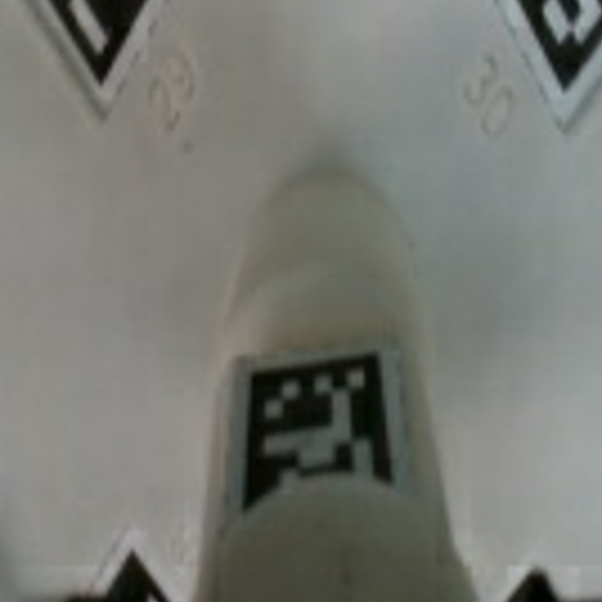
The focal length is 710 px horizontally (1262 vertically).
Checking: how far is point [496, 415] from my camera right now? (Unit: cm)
14.5 centimeters
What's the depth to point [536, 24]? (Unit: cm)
12.7 centimeters
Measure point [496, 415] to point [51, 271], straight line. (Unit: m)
0.093 meters
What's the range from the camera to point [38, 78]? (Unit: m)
0.136 meters
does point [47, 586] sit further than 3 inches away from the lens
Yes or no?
yes
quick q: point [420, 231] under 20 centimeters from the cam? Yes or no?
yes
